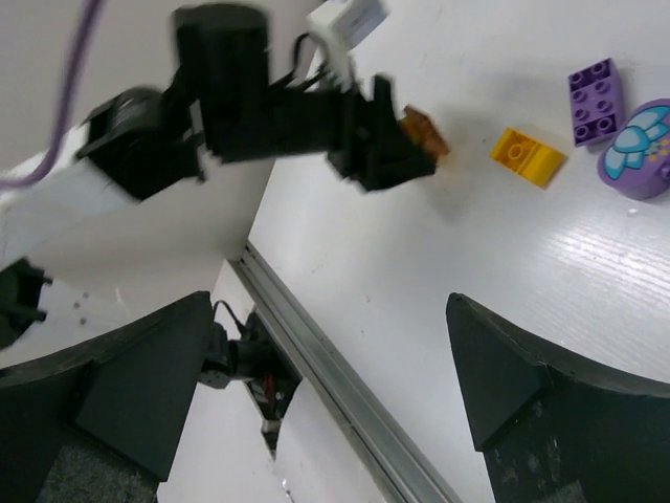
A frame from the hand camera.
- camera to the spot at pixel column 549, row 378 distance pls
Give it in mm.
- About 76 millimeters from the camera.
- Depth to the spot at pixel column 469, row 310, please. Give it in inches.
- Somewhere near 4.9 inches.
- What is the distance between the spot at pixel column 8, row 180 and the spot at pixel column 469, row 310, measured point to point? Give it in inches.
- Best guess: 14.3 inches.
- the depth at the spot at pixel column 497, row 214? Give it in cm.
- Depth: 38.2 centimeters.
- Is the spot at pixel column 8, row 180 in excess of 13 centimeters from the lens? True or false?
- true
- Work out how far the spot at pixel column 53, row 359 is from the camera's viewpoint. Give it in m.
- It's roughly 0.085 meters from the lens.
